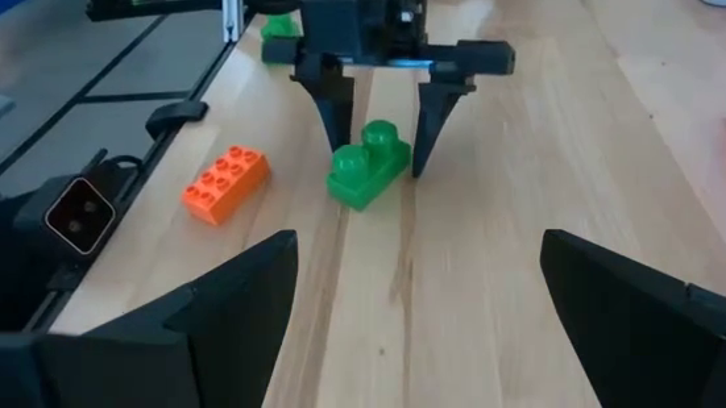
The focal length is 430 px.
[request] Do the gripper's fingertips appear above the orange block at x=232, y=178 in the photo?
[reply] No
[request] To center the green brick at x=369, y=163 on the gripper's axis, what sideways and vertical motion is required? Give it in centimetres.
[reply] left by 1.7; down by 4.4
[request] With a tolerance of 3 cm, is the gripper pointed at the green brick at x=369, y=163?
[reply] No
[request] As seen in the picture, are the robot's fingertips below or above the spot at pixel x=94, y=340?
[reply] Above
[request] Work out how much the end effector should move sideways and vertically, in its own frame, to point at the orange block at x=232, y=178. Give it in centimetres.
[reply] left by 11.9; down by 5.9
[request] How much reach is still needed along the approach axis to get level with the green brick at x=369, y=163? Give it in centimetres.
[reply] 18.9
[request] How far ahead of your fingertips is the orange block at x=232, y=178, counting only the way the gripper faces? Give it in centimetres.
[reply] 20.0
